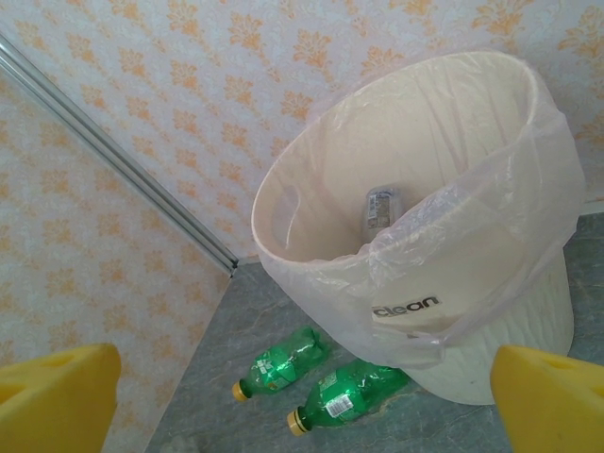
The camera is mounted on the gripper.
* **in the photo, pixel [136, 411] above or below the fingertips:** below
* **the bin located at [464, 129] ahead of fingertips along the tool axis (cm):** 34.1
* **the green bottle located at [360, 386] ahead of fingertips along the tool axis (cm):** 25.2
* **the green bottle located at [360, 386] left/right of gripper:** right
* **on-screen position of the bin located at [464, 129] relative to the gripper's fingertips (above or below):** above
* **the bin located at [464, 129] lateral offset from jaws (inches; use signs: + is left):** -6.9
